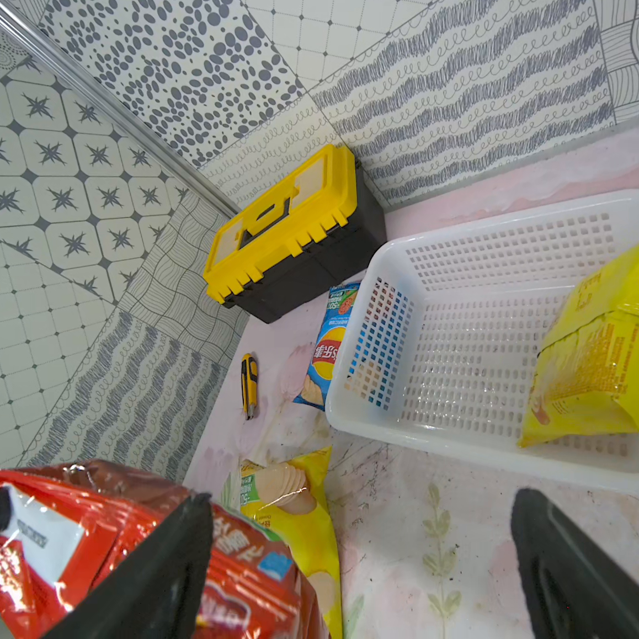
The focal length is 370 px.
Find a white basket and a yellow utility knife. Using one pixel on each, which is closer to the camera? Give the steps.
White basket: at (464, 290), depth ≈ 53.8 cm
Yellow utility knife: at (250, 371), depth ≈ 77.2 cm
Compare the depths: 53.8 < 77.2
Answer: white basket
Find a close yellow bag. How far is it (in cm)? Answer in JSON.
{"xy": [629, 364], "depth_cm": 22.9}
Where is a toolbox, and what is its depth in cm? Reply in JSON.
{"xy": [305, 237], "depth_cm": 63.3}
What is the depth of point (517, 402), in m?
0.428
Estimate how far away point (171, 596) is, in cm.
8.3
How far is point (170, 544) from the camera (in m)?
0.080
